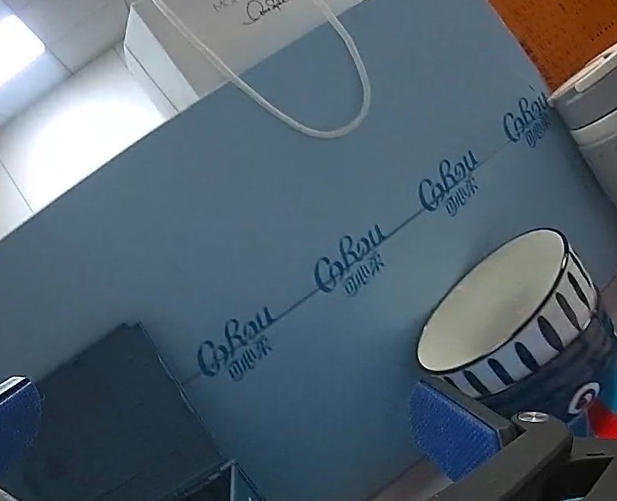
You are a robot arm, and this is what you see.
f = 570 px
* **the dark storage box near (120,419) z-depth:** 29 cm
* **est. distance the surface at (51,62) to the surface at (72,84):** 36 cm
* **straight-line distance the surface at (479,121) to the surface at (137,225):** 23 cm
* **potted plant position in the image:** not found
